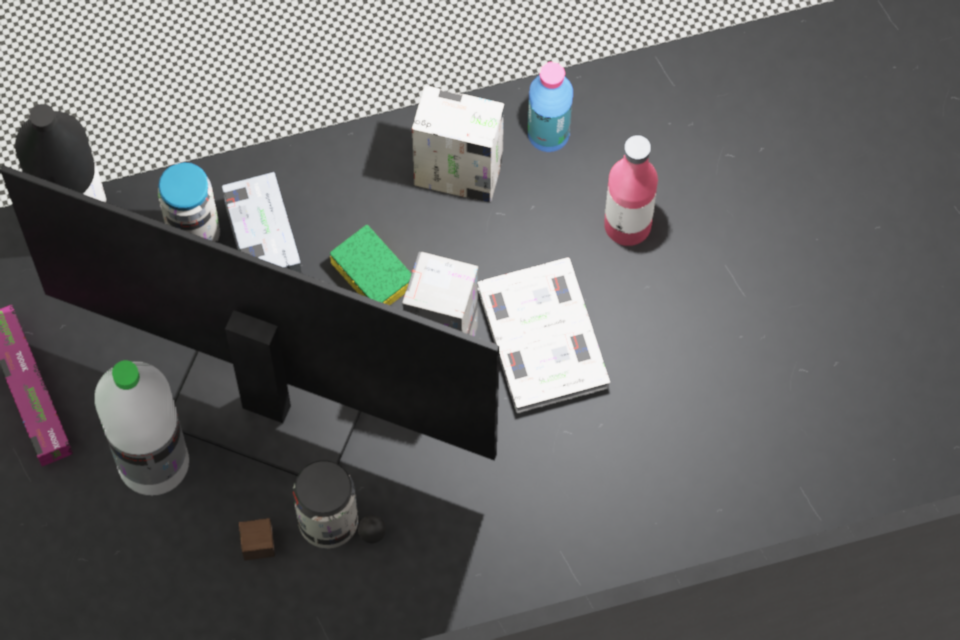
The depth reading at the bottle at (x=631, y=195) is 3.5 m.
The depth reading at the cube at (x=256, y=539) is 3.4 m.
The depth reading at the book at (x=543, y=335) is 3.6 m.
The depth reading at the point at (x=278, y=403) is 3.5 m.
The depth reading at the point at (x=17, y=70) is 4.7 m.
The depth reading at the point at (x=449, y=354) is 3.2 m.
